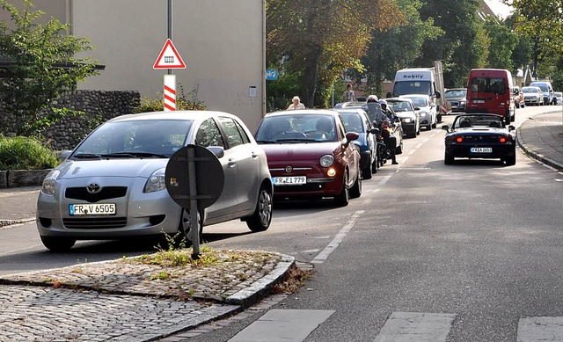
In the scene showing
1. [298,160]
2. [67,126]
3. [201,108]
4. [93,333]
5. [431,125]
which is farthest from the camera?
[431,125]

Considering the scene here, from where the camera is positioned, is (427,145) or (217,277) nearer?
(217,277)

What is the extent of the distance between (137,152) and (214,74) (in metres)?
30.8

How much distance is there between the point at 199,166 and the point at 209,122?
12.6 feet

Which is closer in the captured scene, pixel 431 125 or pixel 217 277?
pixel 217 277

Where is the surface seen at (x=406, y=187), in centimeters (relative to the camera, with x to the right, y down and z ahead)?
(259, 35, 2306)

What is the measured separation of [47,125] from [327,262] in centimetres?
1572

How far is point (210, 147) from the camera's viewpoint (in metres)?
13.3

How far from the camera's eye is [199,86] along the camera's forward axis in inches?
1687

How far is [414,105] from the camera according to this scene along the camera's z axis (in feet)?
180

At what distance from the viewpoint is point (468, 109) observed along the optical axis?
5975cm

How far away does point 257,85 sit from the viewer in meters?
45.6

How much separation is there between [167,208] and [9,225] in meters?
4.94

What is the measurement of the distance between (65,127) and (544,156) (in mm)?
14379

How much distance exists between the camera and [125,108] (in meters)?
34.2

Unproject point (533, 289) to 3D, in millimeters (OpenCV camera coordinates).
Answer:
(2130, 1003, 9430)

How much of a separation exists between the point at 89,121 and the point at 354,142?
8.05 metres

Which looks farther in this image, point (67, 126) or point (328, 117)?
point (67, 126)

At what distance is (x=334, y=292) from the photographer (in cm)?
947

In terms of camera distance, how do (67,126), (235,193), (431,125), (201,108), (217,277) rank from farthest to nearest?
(431,125)
(201,108)
(67,126)
(235,193)
(217,277)

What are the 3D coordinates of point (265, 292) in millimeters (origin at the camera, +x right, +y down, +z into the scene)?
(-135, 1010, 9281)

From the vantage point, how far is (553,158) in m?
33.1

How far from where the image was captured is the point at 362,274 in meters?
10.5
